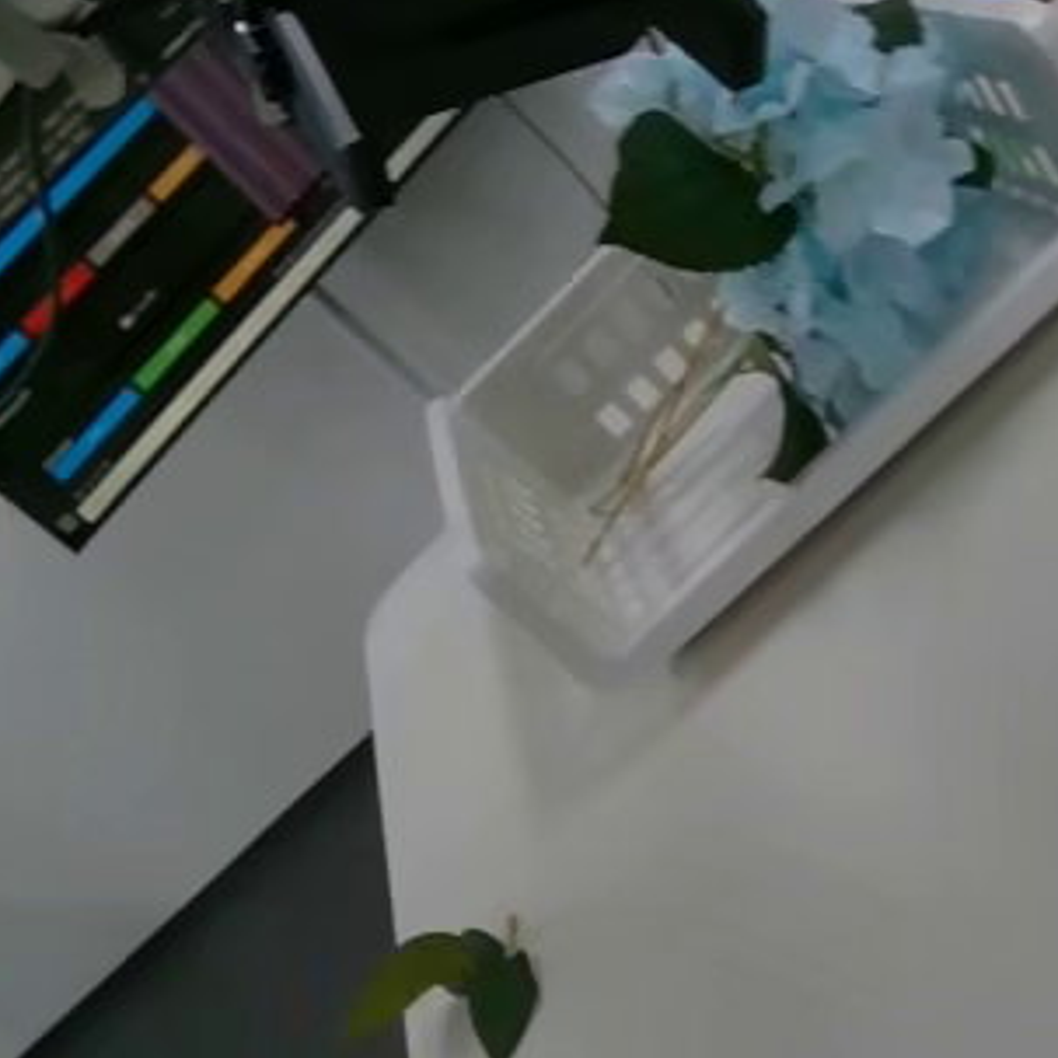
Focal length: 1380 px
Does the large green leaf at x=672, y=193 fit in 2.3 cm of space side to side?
no

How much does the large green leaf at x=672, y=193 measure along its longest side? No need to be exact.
8 cm

